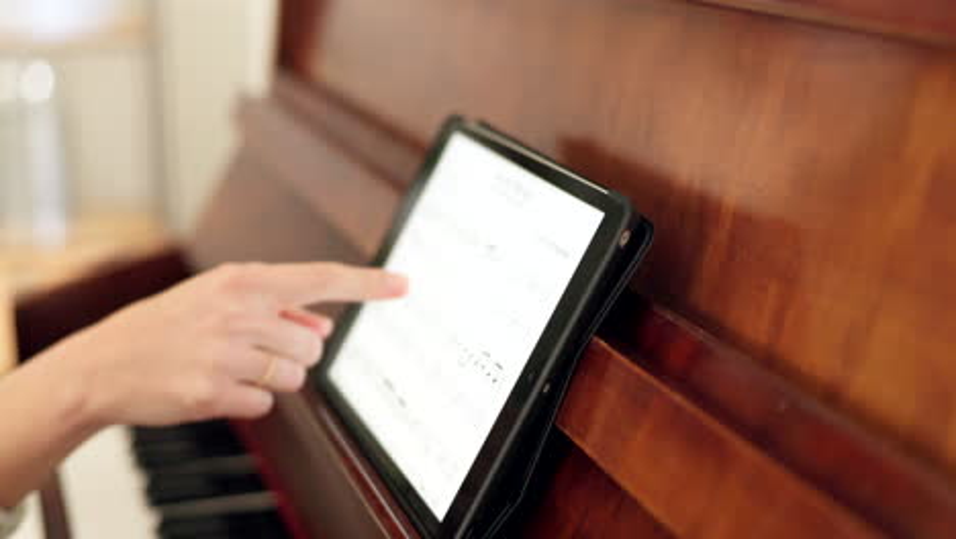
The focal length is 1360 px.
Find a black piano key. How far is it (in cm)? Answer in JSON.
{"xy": [199, 486], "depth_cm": 84.4}
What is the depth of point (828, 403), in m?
0.564
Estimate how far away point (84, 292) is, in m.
1.027
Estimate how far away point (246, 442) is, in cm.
89.9
